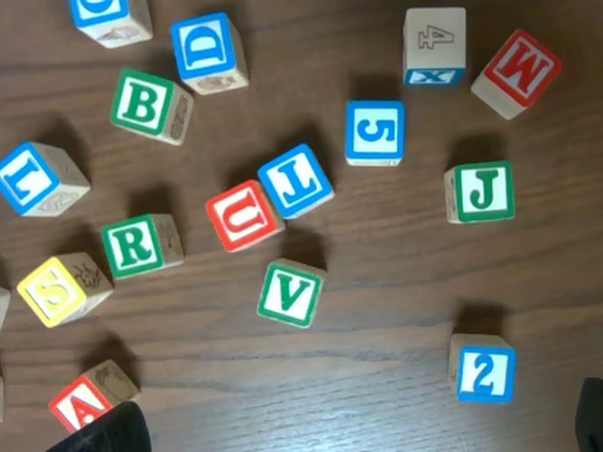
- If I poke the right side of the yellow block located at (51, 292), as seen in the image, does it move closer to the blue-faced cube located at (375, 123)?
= no
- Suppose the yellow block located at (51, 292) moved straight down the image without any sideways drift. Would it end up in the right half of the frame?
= no
